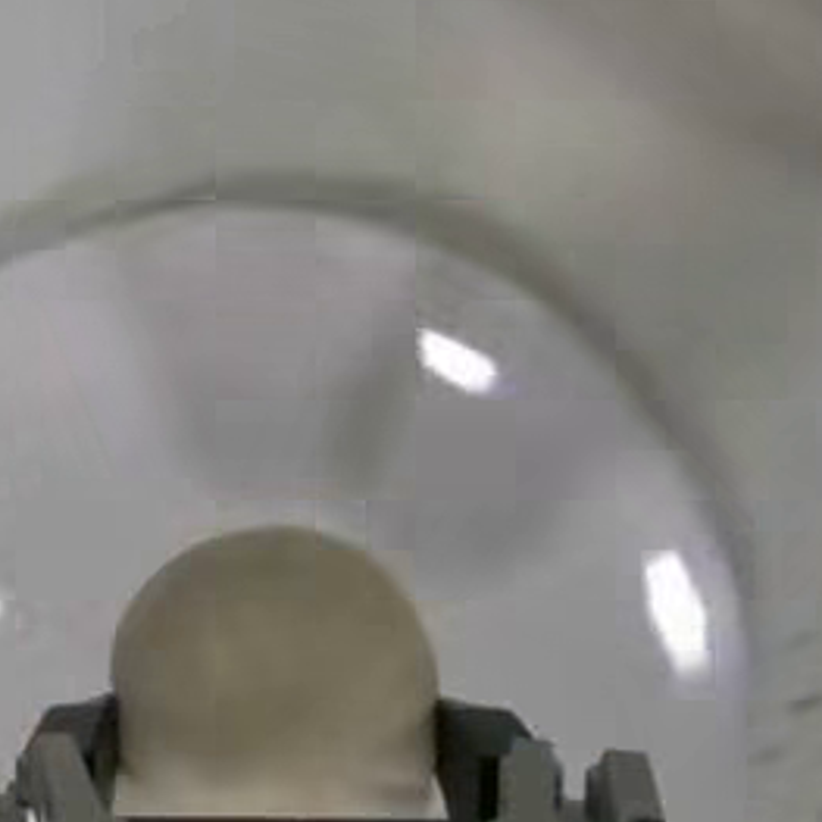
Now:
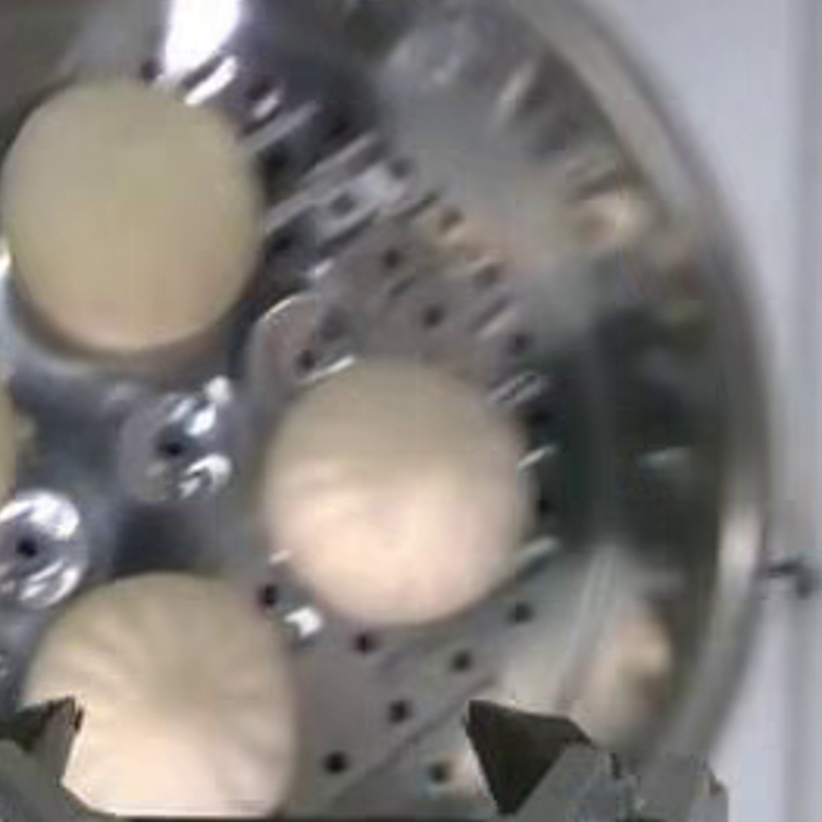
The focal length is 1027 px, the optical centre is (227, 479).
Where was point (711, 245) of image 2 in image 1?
out of view
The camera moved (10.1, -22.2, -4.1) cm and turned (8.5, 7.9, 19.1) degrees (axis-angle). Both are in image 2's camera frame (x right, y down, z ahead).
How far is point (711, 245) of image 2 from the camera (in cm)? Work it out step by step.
Same point in image 1: out of view, so can't triangulate
Depth ≈ 26.0 cm
